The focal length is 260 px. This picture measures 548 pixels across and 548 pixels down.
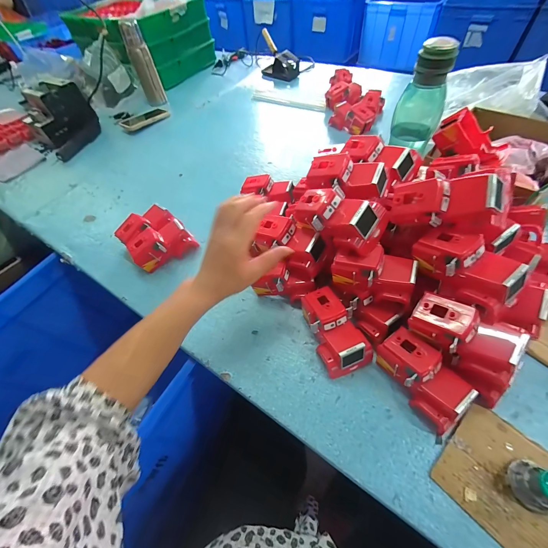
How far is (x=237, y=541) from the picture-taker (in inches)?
14.19

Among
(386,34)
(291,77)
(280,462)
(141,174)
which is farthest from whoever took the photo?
(386,34)

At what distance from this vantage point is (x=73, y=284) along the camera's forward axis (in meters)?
0.666

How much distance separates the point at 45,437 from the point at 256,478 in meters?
0.496

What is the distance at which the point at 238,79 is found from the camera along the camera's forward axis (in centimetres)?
113.3

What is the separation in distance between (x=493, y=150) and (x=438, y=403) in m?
0.503

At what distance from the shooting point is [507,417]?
0.349 m

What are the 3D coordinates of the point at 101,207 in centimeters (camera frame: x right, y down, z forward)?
(-44.7, -17.3, 66.9)

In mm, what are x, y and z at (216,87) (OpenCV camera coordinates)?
(-243, -782, 1085)

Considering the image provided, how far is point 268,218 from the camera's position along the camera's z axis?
17.60 inches

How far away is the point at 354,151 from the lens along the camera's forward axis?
444mm

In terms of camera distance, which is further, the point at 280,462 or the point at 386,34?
the point at 386,34

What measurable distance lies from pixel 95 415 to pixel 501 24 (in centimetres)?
255.0

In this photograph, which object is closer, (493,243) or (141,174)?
(493,243)

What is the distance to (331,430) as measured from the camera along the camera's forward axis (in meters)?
0.351

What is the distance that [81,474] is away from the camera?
9.02 inches

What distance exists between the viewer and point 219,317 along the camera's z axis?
0.458 m

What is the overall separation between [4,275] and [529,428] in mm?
1361

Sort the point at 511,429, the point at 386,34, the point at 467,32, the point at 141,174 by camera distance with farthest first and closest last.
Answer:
1. the point at 386,34
2. the point at 467,32
3. the point at 141,174
4. the point at 511,429

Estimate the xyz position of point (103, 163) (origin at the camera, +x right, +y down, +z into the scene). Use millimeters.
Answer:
(-540, -349, 818)

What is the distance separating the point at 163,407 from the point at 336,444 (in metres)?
0.282

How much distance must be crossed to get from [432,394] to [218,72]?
4.834ft

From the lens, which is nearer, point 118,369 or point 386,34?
point 118,369
